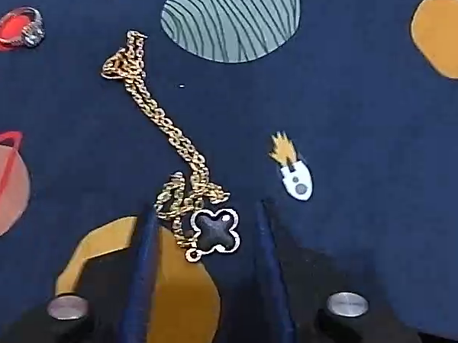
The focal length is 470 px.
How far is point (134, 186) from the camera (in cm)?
13.7
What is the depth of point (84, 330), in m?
0.07
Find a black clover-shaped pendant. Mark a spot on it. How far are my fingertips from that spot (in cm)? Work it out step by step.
Where the fingertips would meet: at (210, 232), depth ≈ 12.9 cm
Black clover-shaped pendant: at (214, 230), depth ≈ 12.7 cm
Ahead = object depth - fingertip depth = 12.7 - 12.9 = -0.2 cm
Right of the fingertips ≈ 0.1 cm
Down from the fingertips ≈ -0.1 cm
Total distance = √(ahead² + right² + down²) = √((-0.2)² + 0.1² + (-0.1)²) = 0.2 cm
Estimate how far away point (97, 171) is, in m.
0.14
